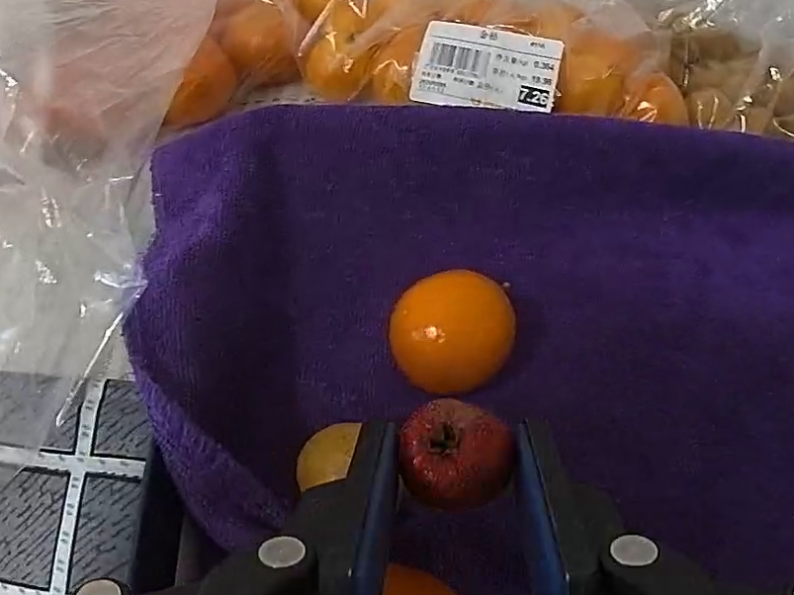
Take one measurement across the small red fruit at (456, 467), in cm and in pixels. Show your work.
Real size ≈ 2.1 cm
Opposite edges: (456, 399), (456, 509)
Size in the image = 509 − 399 = 110 px
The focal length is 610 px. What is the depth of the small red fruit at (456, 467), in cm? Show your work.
Distance = focal length × real size / size in the image = 610 × 2.1 / 110 = 11.6 cm
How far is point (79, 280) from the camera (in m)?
0.157
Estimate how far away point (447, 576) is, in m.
0.129
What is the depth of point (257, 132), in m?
0.177
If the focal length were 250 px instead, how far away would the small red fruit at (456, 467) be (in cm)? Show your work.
Distance = focal length × real size / size in the image = 250 × 2.1 / 110 = 4.8 cm
